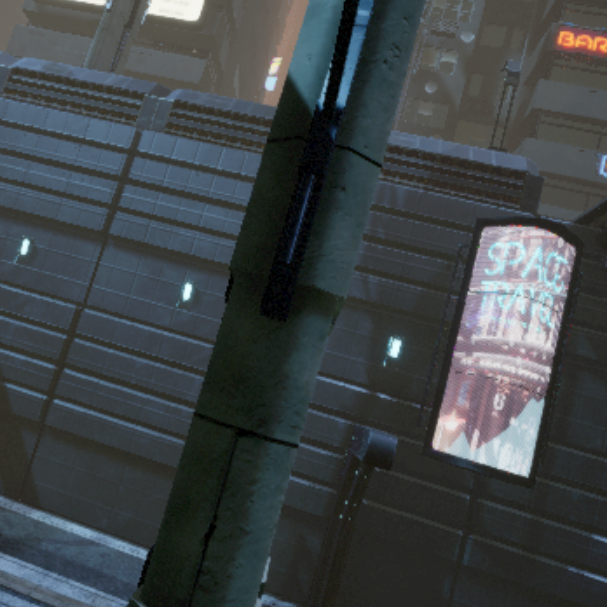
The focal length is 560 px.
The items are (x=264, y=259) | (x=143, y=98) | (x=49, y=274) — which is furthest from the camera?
(x=143, y=98)

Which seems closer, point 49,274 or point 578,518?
point 578,518

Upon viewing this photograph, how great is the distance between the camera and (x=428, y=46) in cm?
3000

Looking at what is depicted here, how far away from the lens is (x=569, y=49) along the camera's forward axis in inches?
1112

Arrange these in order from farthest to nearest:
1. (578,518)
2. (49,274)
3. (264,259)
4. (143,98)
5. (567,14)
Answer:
(567,14), (143,98), (49,274), (578,518), (264,259)

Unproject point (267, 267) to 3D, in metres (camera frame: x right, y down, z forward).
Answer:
(-0.24, -0.22, 3.38)

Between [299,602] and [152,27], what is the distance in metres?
29.8

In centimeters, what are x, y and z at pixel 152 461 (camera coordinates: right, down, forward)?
(-435, 445, 1535)

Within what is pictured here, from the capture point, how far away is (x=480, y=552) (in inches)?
596

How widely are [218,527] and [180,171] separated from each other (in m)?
15.1

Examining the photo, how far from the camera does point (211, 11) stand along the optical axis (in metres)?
30.8

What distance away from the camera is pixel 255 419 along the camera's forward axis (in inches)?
129

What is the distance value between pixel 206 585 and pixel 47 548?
1193 centimetres

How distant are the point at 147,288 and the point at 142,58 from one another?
19.8 meters

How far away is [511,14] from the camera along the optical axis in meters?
31.9

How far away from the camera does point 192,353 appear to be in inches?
625

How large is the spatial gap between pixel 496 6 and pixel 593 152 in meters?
10.7

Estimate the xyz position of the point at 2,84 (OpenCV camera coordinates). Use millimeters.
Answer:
(-10404, -7569, 17782)

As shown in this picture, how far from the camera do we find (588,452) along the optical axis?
52.6 feet

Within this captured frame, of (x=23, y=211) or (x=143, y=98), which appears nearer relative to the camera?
(x=23, y=211)

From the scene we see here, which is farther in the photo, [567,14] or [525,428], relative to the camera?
[567,14]

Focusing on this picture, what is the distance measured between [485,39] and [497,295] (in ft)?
70.2

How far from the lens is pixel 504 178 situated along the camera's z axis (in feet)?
57.1
